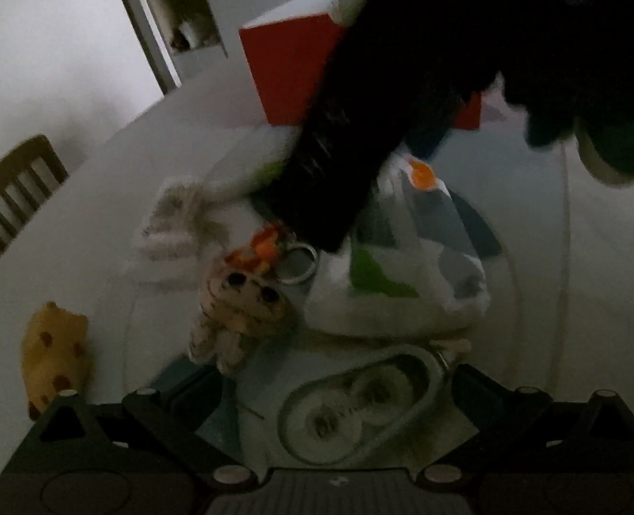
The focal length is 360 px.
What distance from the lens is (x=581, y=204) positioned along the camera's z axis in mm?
197

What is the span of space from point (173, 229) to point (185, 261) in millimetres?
23

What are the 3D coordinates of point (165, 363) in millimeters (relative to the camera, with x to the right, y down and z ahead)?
(-90, 60, 190)

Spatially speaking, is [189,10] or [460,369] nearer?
[460,369]

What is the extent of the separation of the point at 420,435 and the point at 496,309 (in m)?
0.076

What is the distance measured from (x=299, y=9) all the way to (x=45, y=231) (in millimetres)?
403

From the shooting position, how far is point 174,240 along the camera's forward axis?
230 millimetres

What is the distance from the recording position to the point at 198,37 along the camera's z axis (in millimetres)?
2330

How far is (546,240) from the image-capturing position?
18.6cm

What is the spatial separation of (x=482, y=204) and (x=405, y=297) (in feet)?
0.351

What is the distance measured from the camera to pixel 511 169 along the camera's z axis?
0.764 feet

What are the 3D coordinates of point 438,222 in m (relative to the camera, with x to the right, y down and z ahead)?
(0.059, -0.018, 0.168)

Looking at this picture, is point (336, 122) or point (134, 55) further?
point (134, 55)

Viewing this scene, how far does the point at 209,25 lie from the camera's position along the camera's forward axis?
7.492 ft

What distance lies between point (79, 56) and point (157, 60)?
2.034 m

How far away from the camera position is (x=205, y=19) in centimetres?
225.1

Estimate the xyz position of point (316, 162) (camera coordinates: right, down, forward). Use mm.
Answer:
(0, -25, 92)

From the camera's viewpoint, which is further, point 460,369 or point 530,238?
point 530,238

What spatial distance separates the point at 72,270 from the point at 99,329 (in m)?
0.098

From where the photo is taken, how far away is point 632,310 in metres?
0.142

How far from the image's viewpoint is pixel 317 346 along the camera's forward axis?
177 millimetres

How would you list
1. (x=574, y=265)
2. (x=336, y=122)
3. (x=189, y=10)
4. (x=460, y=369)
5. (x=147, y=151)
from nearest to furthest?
(x=336, y=122) < (x=460, y=369) < (x=574, y=265) < (x=147, y=151) < (x=189, y=10)

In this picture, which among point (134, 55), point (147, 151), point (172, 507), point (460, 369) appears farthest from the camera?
point (134, 55)
